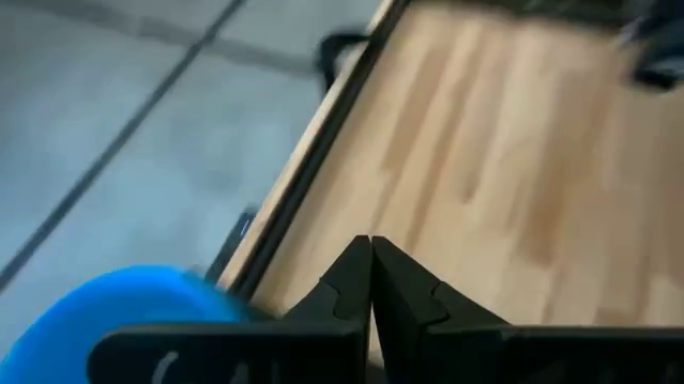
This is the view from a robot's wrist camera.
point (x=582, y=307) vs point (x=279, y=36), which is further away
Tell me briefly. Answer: I'd go with point (x=279, y=36).
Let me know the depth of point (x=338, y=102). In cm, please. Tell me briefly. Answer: I'd estimate 44.7 centimeters.
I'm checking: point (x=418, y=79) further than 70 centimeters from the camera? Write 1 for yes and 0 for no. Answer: 0
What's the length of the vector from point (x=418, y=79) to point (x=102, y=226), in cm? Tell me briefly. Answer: Looks like 144.4 centimeters.
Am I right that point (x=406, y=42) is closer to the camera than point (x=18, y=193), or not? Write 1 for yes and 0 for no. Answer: 1
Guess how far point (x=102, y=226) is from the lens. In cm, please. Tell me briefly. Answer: Approximately 138.8 centimeters.
